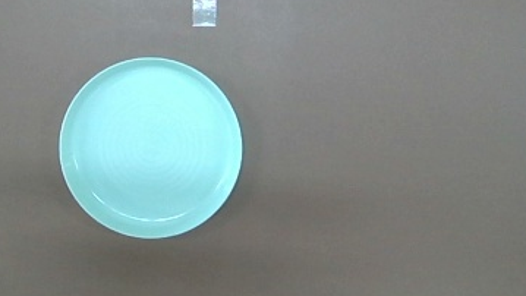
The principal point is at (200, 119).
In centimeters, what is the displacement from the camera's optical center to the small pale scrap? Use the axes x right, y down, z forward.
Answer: 0.3, -11.5, 57.9
